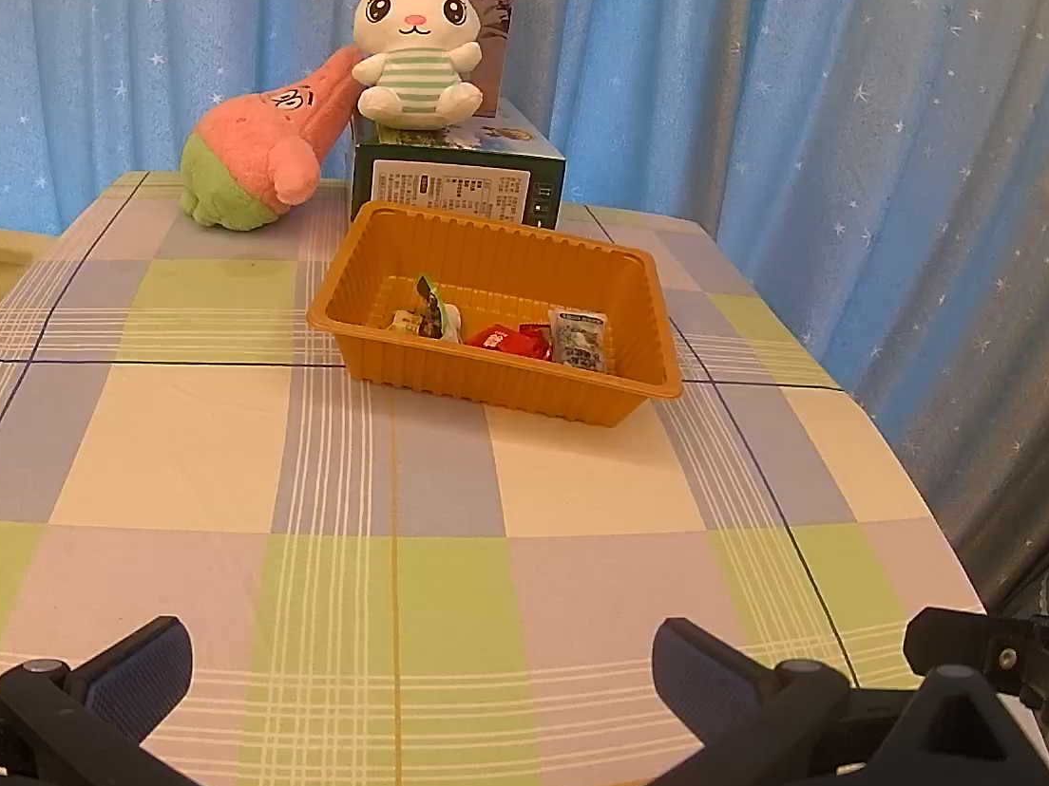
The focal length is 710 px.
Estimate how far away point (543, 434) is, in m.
0.53
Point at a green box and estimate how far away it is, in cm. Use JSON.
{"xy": [497, 165], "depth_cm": 63.9}
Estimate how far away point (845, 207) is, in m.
0.86
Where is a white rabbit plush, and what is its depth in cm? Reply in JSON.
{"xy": [418, 28], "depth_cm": 58.5}
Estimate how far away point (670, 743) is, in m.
0.34
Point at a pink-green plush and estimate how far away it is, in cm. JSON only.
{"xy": [254, 153], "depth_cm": 66.1}
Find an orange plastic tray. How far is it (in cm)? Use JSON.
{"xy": [502, 272], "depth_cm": 64.6}
